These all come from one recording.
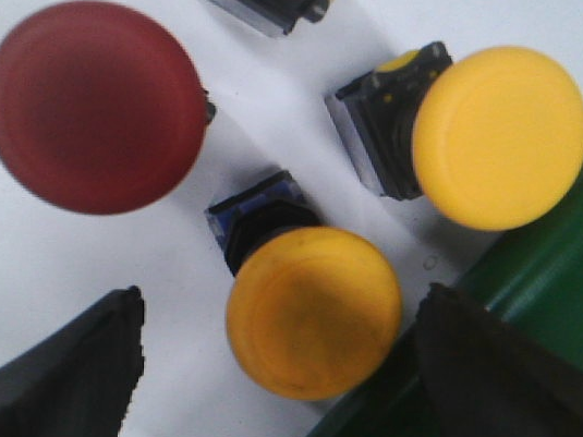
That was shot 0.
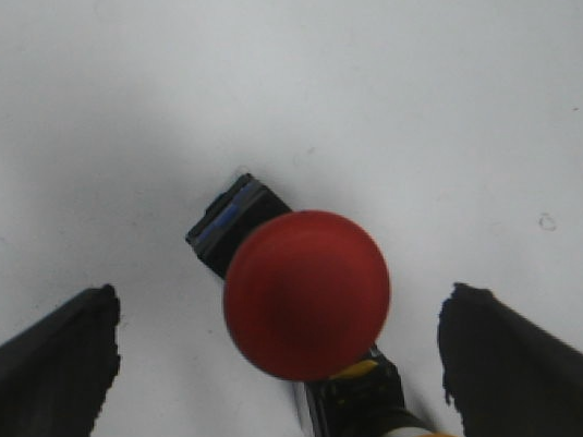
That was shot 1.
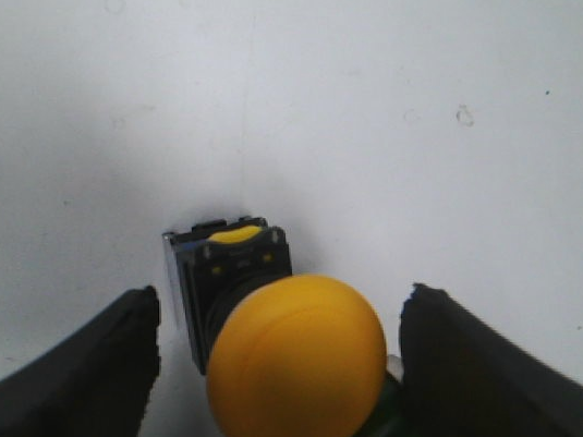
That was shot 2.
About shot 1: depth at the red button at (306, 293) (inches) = 5
